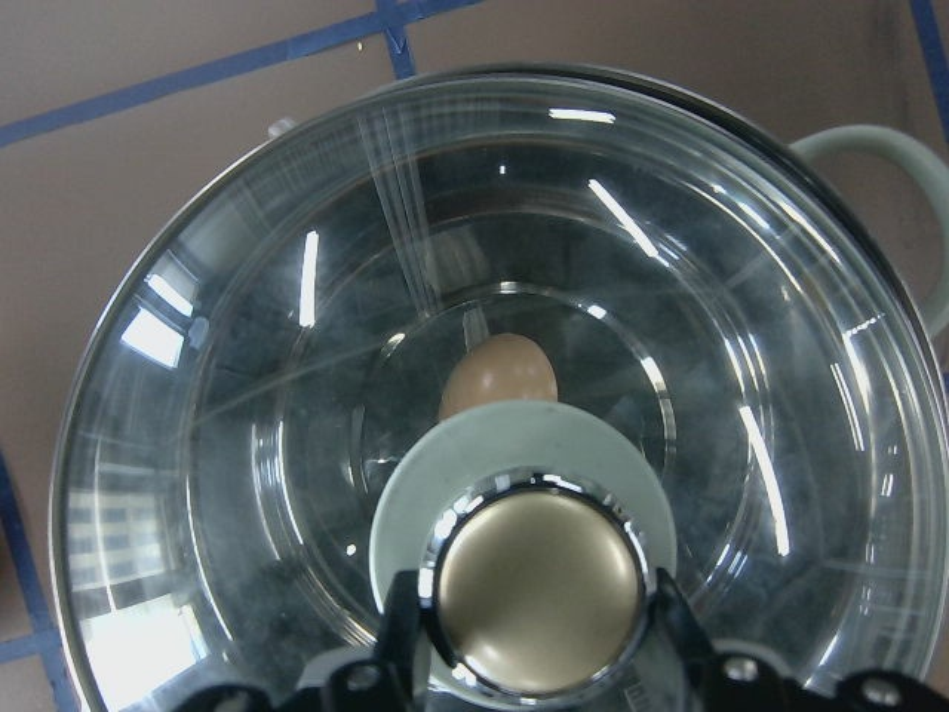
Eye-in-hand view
[request] In terms of distance to the camera, which is greater: the egg or the beige knob at (539,585)?
[reply] the egg
[request] Grasp planning: width of the beige knob at (539,585)? A rough figure will do.
[reply] 4 cm
